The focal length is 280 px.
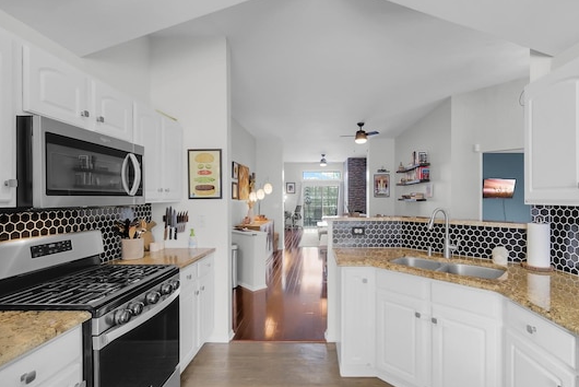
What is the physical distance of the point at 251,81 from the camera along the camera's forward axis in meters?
3.81

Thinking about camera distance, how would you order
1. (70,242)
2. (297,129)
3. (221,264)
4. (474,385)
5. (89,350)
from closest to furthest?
1. (89,350)
2. (474,385)
3. (70,242)
4. (221,264)
5. (297,129)

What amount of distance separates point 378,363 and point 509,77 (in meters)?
3.78

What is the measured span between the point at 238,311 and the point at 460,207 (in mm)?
3530

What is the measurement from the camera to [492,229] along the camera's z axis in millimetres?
2046

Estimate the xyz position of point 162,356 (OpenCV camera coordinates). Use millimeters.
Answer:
(-768, 1001, 1767)

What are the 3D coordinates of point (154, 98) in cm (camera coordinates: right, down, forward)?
(-132, -93, 297)

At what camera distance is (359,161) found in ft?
33.0

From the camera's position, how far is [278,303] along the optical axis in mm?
3747

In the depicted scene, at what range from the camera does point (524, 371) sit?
48.7 inches

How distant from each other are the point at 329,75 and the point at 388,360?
10.3 ft

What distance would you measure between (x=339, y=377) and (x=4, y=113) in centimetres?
250

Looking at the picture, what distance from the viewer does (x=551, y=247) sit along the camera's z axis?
1783mm

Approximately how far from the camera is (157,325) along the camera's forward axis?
1.73 meters

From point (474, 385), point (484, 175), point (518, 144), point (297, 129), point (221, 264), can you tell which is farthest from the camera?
point (297, 129)

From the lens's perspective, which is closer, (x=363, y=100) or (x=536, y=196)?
(x=536, y=196)

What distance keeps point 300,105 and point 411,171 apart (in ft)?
9.19

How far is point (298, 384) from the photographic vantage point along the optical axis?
6.77ft

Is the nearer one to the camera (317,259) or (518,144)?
(518,144)

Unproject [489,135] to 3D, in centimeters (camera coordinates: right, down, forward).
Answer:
(286, -83, 384)

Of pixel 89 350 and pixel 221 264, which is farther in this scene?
pixel 221 264

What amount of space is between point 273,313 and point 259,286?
95 centimetres

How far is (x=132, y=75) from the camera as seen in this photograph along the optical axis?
2.71 m
